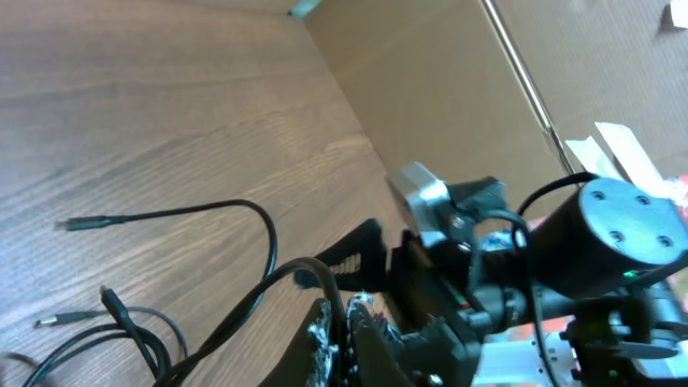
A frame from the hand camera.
point 224,199 depth from viewpoint	0.567 m
point 224,199 ↔ point 128,272 distance	0.184 m
point 47,366 distance from viewpoint	0.334 m
lens-to-point 649,72 distance	0.745 m
camera range gap point 329,234 over point 212,111	0.125 m
point 128,272 or point 646,80 in front	point 128,272
